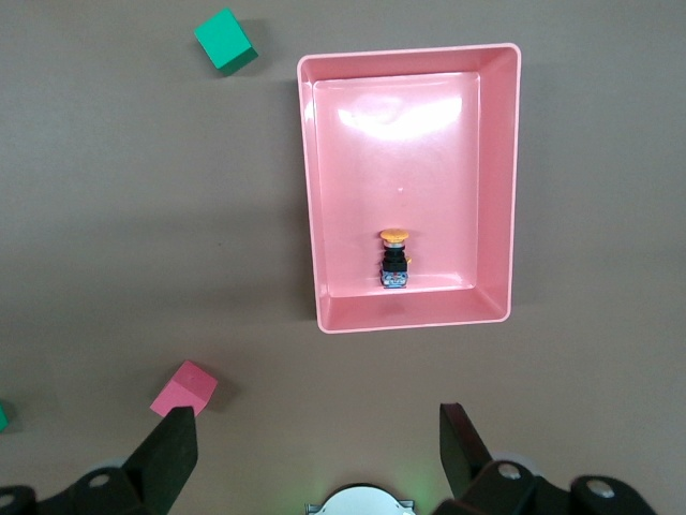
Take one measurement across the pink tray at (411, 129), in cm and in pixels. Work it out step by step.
Physical size ≈ 32.4 cm
Edge pixels: (408, 50), (424, 326)
Size in pixels = √((424 - 408)² + (326 - 50)²) = 276 px
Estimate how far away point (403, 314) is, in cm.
55.2
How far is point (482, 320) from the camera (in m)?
0.524
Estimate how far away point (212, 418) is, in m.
0.664
